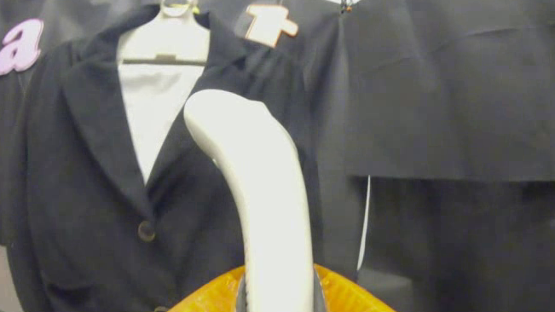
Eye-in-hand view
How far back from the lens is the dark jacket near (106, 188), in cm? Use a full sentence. The depth of the dark jacket near (106, 188) is 26.8cm.
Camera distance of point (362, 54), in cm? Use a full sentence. From where the picture was taken, point (362, 54) is about 84.8cm away.
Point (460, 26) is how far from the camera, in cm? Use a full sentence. Looking through the camera, point (460, 26) is about 47.4cm away.
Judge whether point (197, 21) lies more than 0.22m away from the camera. yes
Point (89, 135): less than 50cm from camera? yes
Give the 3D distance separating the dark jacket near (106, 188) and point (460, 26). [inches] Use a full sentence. As the crow flies, the dark jacket near (106, 188) to point (460, 26) is 30.6in.
